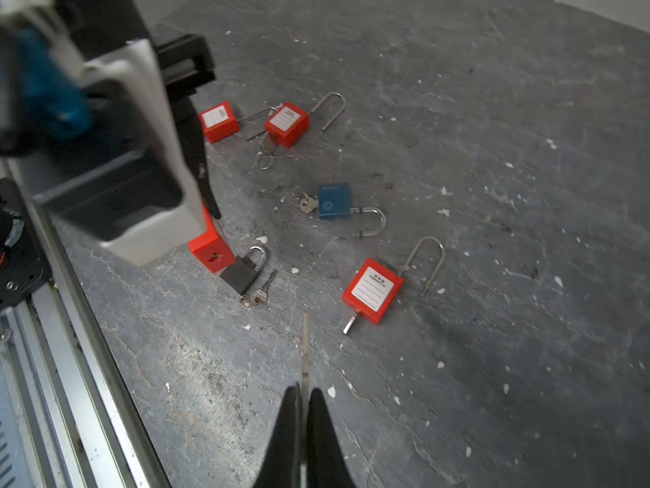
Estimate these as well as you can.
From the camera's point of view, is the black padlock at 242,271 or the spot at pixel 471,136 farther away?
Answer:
The spot at pixel 471,136.
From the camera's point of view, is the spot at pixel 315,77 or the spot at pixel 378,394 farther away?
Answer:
The spot at pixel 315,77.
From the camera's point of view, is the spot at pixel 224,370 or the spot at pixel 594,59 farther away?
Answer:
The spot at pixel 594,59.
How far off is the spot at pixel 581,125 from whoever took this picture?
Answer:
32.8 centimeters.
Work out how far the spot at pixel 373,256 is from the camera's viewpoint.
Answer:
28.8 centimeters.
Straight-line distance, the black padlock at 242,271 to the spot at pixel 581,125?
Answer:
40.1 centimeters.
